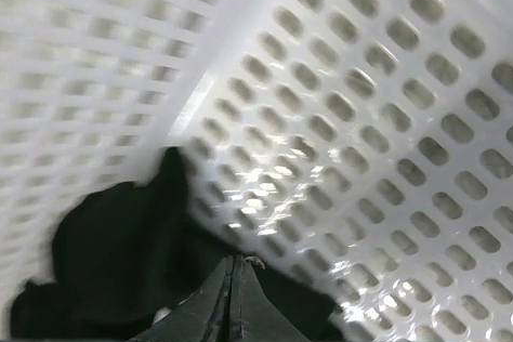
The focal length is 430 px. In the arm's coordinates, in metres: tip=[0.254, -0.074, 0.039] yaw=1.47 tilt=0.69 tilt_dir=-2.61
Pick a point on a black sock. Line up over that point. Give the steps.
Black sock: pixel (112, 244)
Going straight down, the gripper lands at: (267, 241)
Error right in the image ≈ -0.056 m
Error up in the image ≈ -0.001 m
Image right, in the arm's axes = (cos(yaw), sin(yaw)) = (cos(1.47), sin(1.47)) = (0.101, 0.995)
Image up, in the arm's axes = (-sin(yaw), cos(yaw)) = (-0.995, 0.101)
Move = error right × image right + error up × image up = -0.056 × (0.101, 0.995) + (-0.001) × (-0.995, 0.101) = (-0.005, -0.056) m
Goal = tip + move = (0.254, -0.074) + (-0.005, -0.056) = (0.249, -0.130) m
Length of the move = √((-0.005)² + (-0.056)²) = 0.056 m
Already lined up (within 0.02 m)? 0.056 ≥ 0.02, so no
